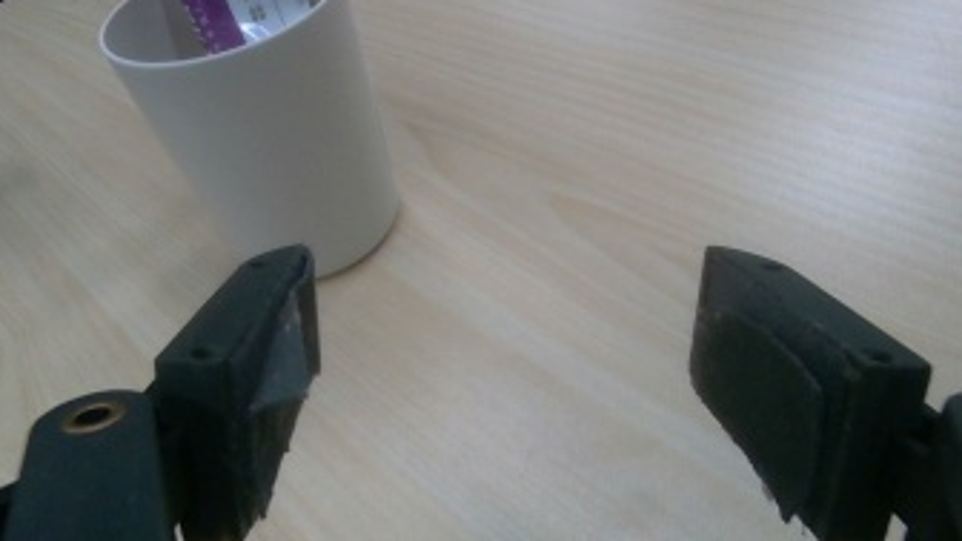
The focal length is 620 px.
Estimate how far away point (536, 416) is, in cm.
18.6
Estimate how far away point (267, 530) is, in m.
0.176
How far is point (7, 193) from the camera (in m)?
0.315
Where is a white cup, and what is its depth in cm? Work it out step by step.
Pixel: (261, 113)
Endpoints: (168, 146), (370, 94)
Size in pixels = √((370 − 168)² + (146 − 94)²) = 209 px
Physical size ≈ 6.5 cm
Depth = focal length × physical size ÷ size in pixels = 620 × 6.5 ÷ 209 = 19.3 cm
